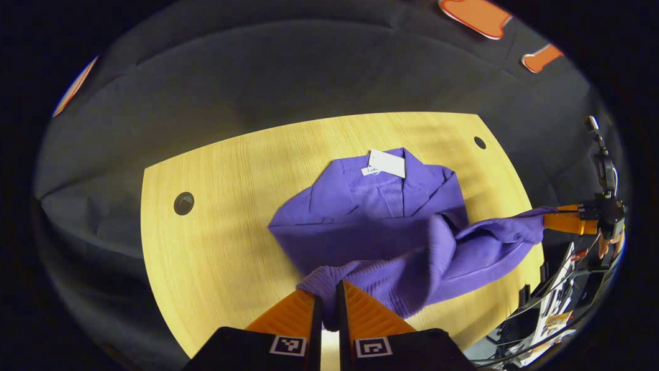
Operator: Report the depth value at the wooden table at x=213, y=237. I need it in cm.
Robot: 33.5 cm
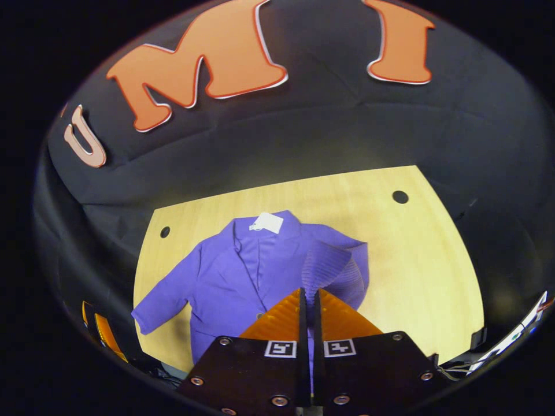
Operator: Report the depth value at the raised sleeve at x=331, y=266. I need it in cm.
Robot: 14.8 cm
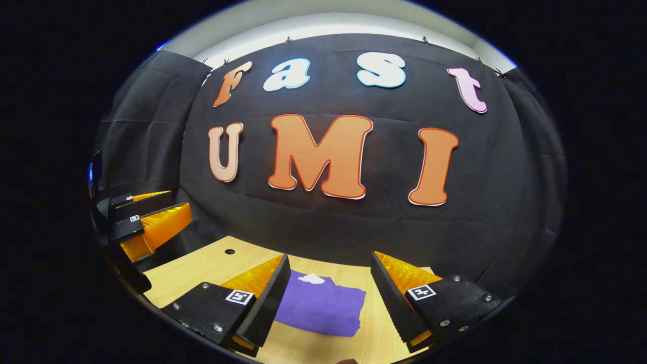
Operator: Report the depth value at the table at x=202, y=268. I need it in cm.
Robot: 44.6 cm
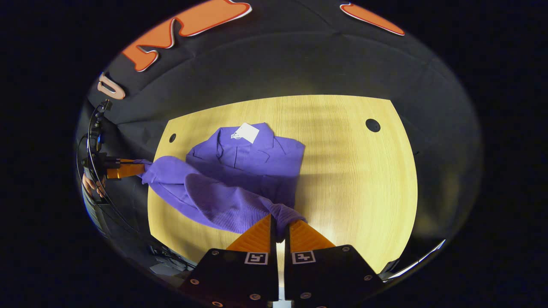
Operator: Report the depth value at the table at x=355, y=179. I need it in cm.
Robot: 32.3 cm
